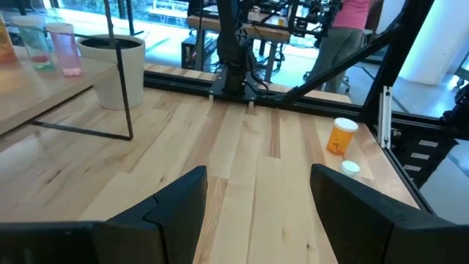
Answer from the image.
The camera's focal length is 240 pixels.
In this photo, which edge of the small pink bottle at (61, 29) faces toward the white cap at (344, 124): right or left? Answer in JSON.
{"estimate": "right"}

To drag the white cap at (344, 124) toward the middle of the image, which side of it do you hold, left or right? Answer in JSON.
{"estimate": "left"}

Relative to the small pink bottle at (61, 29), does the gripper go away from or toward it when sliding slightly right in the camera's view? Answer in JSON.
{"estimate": "away from"}

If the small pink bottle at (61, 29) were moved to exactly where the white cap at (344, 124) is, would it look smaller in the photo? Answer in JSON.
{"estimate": "yes"}

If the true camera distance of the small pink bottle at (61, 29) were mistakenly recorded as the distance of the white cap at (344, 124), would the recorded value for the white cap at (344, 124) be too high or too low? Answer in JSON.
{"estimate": "too low"}

